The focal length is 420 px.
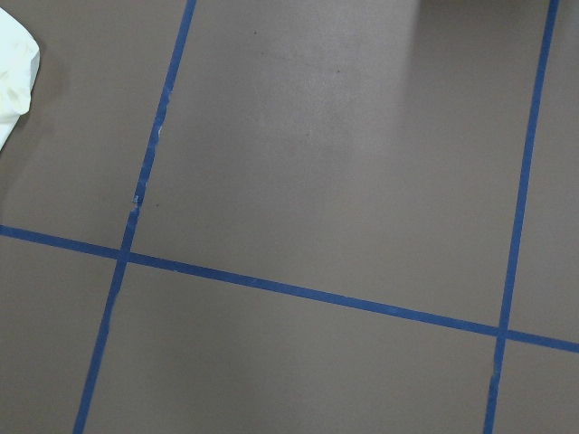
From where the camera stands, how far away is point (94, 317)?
415 millimetres

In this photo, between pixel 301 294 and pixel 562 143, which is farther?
pixel 562 143

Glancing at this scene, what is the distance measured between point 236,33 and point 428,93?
22.1 centimetres

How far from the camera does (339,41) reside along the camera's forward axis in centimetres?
46.2

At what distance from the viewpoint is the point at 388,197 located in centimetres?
44.8

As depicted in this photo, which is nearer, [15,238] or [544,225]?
[15,238]

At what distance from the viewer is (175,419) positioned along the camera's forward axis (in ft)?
1.345

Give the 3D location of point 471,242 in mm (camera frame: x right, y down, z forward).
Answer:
(194, 29, 449)

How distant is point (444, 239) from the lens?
447mm

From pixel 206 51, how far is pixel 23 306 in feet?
1.051

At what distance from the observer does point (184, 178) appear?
435 mm

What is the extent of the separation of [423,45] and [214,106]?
0.795ft

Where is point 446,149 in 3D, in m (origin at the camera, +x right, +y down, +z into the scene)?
(0.170, -0.072, 0.457)

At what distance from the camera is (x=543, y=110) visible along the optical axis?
0.470 m

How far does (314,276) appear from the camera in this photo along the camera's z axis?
43.4cm

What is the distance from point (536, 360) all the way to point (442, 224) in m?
0.173

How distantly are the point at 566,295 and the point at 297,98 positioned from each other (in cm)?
36.1

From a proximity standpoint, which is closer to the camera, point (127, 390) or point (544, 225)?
point (127, 390)

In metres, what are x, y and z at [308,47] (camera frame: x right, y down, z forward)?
(0.020, -0.185, 0.459)

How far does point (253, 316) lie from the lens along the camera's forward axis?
1.396 feet

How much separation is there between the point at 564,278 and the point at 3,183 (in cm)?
59.7
